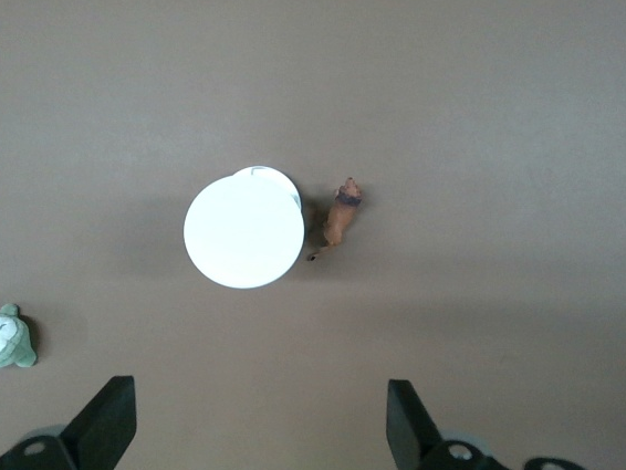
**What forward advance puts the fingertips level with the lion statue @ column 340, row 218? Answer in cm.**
41.8 cm.

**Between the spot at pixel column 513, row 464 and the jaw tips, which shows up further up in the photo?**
The jaw tips.

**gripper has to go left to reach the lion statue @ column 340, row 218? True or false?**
False.

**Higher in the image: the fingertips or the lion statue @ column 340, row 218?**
The lion statue @ column 340, row 218.

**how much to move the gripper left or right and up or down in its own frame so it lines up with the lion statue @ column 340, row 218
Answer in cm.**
Right by 7.8 cm; up by 5.8 cm.

